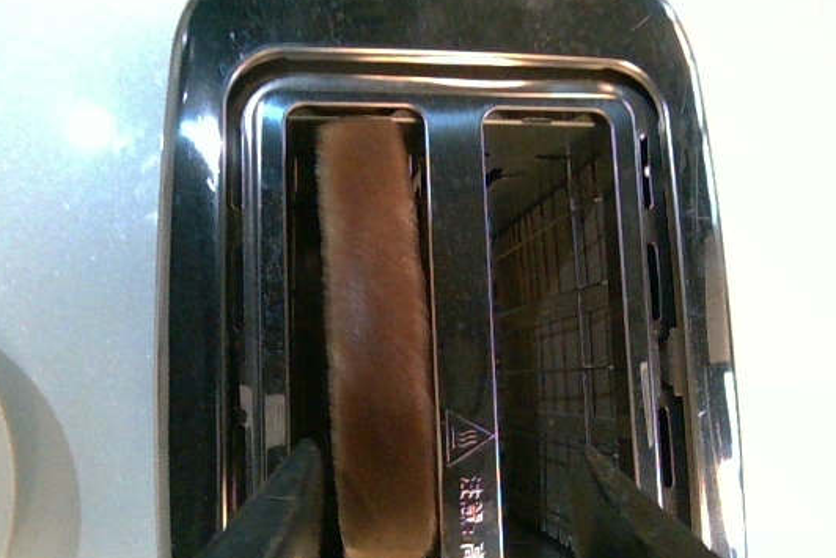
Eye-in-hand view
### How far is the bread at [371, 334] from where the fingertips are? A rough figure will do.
It measures 6 centimetres.

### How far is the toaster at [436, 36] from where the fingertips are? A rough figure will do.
It measures 12 centimetres.

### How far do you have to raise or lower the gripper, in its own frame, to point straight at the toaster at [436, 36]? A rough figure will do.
The gripper should go 5 centimetres up.

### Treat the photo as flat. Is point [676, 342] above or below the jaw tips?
In the photo, point [676, 342] is above the jaw tips.

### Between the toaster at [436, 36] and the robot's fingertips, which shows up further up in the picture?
In the picture, the toaster at [436, 36] appears further up.

